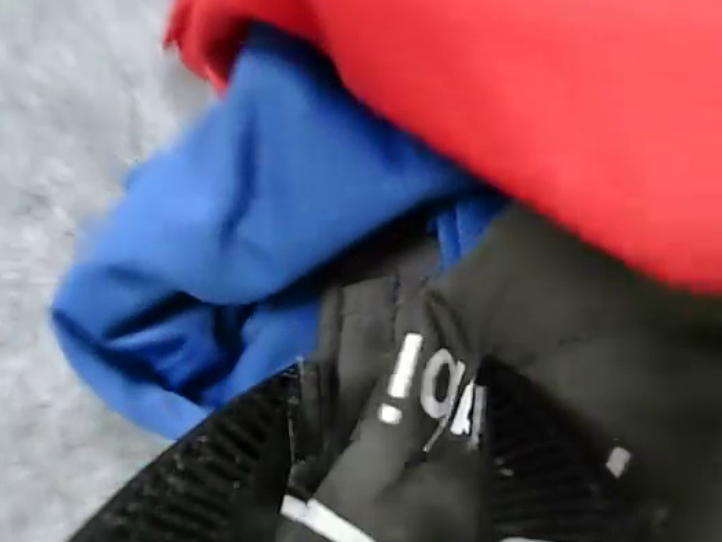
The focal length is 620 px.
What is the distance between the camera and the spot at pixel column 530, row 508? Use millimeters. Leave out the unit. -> 86
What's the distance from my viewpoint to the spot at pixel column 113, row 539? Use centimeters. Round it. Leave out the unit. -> 8
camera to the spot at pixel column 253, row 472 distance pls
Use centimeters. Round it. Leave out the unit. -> 9
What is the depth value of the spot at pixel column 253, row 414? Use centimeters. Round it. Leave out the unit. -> 11
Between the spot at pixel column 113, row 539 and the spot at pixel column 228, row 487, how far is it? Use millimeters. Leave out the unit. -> 16
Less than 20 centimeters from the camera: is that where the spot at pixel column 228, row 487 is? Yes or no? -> Yes.
